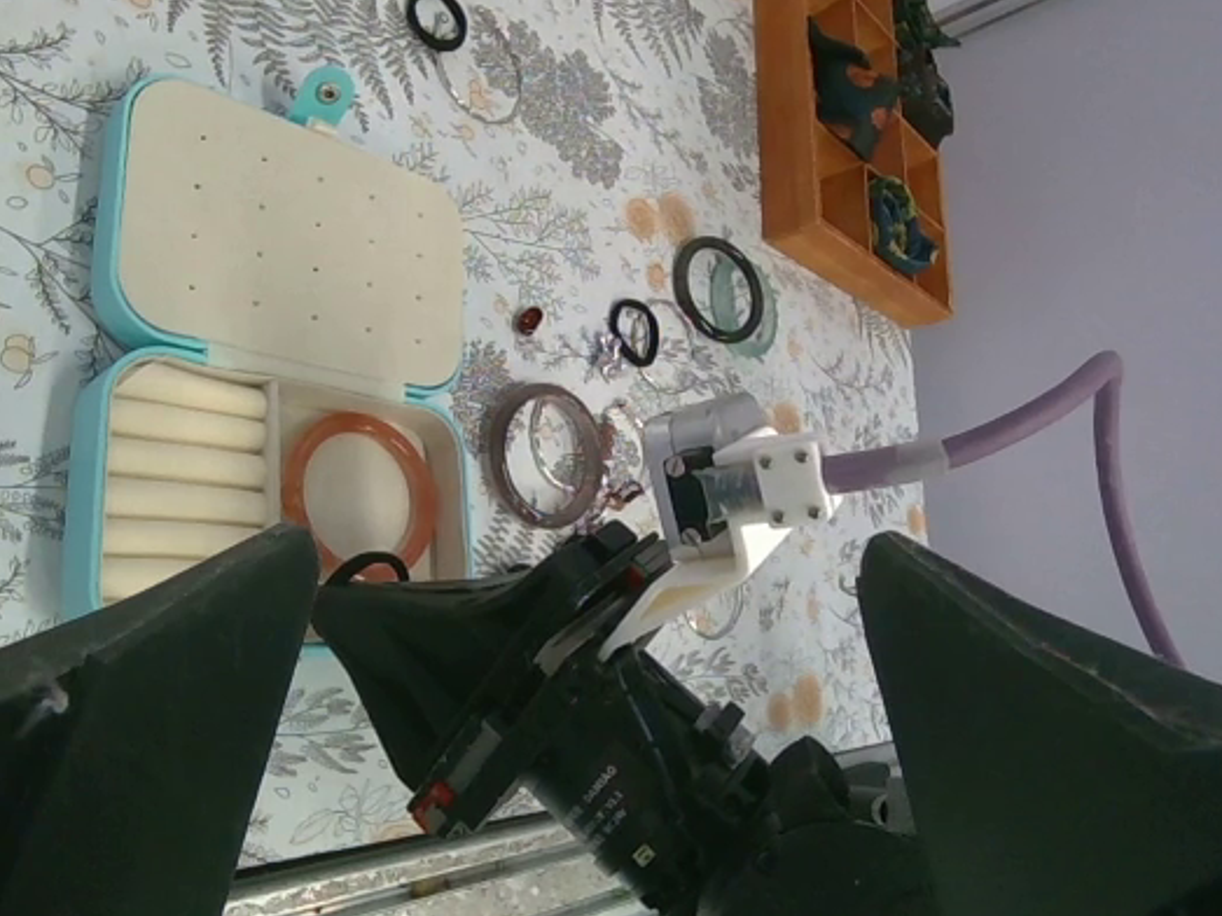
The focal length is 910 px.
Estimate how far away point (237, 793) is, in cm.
12.0
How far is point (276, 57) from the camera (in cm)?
41.0
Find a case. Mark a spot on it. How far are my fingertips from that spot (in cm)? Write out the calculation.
Where the fingertips would meet: pixel (574, 549), depth ≈ 14.9 cm
Case: pixel (279, 260), depth ≈ 36.6 cm
Ahead = object depth − fingertip depth = 36.6 − 14.9 = 21.7 cm
Right of the fingertips ≈ -12.5 cm
Down from the fingertips ≈ -8.9 cm
Distance = √(ahead² + right² + down²) = √(21.7² + (-12.5)² + (-8.9)²) = 26.6 cm
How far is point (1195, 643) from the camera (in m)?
0.773
